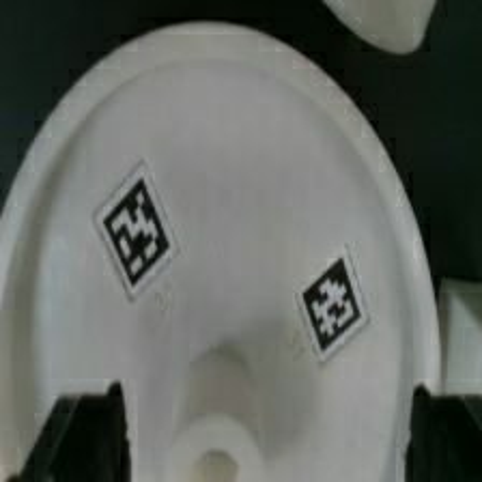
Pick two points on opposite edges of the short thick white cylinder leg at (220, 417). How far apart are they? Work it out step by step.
Actual span ≈ 3.3 cm
Edge pixels: (177, 417), (259, 417)
Span in the image = 259 - 177 = 82 px
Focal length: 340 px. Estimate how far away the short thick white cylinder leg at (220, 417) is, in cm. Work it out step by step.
Depth = focal length · actual span / span in the image = 340 · 3.3 / 82 = 13.7 cm
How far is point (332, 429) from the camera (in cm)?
15.8
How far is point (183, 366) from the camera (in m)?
0.150
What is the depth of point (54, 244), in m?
0.136
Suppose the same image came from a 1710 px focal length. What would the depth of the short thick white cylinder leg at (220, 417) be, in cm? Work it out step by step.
Depth = focal length · actual span / span in the image = 1710 · 3.3 / 82 = 68.8 cm
